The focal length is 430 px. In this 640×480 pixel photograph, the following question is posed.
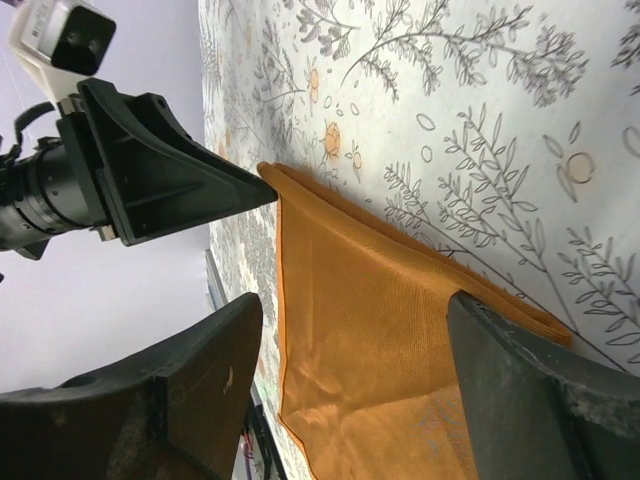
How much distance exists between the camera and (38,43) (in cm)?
27.9

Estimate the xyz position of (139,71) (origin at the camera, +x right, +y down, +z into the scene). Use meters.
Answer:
(-0.234, -0.220, 0.587)

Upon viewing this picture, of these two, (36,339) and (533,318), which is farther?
(36,339)

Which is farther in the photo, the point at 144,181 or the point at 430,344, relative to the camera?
the point at 144,181

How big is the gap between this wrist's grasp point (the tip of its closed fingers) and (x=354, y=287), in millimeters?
76

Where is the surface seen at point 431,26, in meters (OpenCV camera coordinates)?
(0.038, -0.072, 0.142)

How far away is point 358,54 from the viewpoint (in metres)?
0.191

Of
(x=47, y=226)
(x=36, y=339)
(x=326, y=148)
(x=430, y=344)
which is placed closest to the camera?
(x=430, y=344)

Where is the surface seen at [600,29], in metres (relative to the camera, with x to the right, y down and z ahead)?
(0.062, -0.047, 0.090)

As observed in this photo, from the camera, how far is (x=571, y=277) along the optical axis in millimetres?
105

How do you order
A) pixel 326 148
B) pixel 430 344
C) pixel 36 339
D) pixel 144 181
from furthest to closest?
pixel 36 339
pixel 144 181
pixel 326 148
pixel 430 344

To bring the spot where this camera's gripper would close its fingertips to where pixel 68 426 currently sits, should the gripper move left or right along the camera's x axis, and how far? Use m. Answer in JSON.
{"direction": "left", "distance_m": 0.041}

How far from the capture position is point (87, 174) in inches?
10.67

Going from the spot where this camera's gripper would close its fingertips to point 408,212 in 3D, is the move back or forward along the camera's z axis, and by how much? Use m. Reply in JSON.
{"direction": "forward", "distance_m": 0.022}

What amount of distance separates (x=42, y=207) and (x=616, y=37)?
1.044 ft

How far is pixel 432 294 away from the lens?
0.522ft

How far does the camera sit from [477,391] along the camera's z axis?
0.108m

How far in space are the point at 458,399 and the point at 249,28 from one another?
310 mm

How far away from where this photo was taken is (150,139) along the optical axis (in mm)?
265

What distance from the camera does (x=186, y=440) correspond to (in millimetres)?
85

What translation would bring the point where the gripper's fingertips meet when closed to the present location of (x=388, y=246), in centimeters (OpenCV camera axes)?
(1.7, -1.7, 3.3)

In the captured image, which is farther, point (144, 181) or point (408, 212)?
point (144, 181)

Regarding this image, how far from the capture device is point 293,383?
346 mm

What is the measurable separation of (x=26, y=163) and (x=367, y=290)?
243 millimetres

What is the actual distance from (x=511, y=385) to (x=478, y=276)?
0.059m

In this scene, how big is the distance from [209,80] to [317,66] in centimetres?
34.3

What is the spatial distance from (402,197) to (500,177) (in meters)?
0.054
